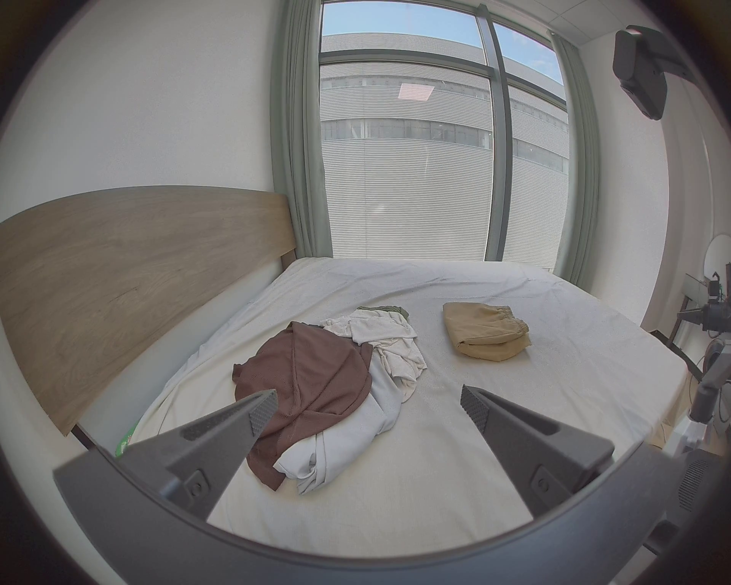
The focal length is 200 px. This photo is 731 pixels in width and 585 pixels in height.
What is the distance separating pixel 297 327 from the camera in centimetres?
49.9

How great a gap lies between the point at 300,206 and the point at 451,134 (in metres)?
1.263

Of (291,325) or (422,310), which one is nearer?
(291,325)

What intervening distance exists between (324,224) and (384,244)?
0.482 metres

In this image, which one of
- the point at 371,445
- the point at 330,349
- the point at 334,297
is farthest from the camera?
the point at 334,297

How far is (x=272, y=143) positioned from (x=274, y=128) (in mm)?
110

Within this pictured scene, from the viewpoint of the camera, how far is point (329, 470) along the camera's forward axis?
21.8cm

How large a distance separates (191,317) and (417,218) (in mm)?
1492

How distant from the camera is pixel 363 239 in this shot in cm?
150.6

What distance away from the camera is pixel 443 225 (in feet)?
4.760

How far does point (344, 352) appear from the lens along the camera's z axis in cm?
43.7

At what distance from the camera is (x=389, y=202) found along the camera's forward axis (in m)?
1.404

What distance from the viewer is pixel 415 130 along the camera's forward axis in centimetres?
117.9

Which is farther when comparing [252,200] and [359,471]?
[252,200]

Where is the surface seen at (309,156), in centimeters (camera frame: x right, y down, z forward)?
(-36.4, -88.3, 109.7)

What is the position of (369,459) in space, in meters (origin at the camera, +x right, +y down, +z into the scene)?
(0.006, 0.272, 0.262)

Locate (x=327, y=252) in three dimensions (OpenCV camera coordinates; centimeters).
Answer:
(-28.3, -30.2, 144.9)

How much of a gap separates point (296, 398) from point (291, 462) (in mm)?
114

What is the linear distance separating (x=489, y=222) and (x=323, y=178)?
4.441 ft

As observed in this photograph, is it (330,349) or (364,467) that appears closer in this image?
(364,467)

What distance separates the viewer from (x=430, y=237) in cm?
148.8

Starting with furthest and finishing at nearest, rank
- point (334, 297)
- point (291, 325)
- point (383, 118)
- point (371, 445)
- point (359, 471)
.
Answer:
1. point (383, 118)
2. point (334, 297)
3. point (291, 325)
4. point (371, 445)
5. point (359, 471)

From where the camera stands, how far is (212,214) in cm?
58.3
